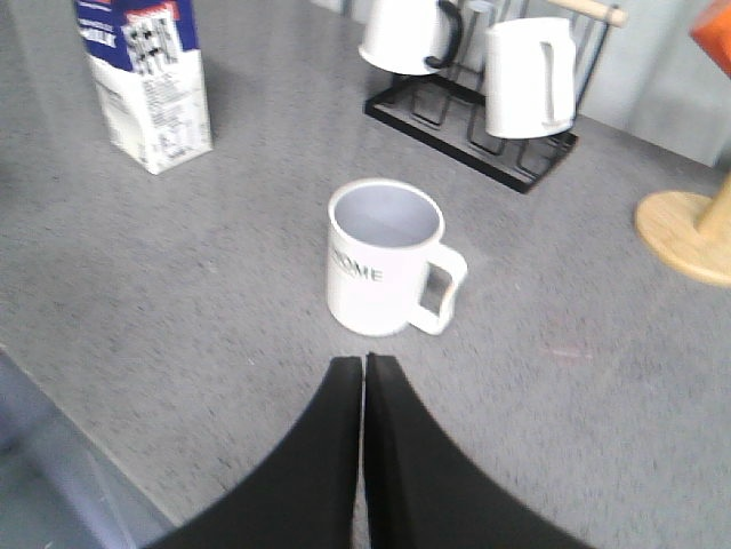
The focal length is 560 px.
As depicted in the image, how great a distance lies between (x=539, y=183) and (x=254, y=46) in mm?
399

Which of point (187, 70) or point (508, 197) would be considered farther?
point (508, 197)

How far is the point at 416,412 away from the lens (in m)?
0.087

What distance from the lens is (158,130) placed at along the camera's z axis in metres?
0.535

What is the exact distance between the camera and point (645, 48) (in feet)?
2.187

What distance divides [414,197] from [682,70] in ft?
1.422

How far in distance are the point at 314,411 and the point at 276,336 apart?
35.3cm

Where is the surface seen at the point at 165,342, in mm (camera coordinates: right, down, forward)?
(-148, 61, 423)

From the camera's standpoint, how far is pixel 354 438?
8.5 cm

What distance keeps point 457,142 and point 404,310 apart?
0.289m

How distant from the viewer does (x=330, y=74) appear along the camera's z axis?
2.326 feet

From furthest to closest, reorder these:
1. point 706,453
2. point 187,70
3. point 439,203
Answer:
point 439,203, point 187,70, point 706,453

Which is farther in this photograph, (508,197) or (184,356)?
(508,197)

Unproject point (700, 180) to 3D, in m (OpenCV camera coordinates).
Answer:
(0.388, -0.093, 0.651)

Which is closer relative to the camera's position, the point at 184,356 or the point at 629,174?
the point at 184,356

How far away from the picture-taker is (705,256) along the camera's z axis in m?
0.542

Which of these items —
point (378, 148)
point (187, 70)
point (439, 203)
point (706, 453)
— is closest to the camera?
point (706, 453)

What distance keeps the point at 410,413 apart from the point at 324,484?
22mm

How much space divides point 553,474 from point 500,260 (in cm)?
20.4

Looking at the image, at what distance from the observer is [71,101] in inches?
23.73

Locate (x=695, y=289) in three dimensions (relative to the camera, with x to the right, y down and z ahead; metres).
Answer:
(0.306, 0.026, 0.521)

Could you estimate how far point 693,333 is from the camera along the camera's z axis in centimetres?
48.3

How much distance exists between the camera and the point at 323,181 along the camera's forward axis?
57.6 centimetres
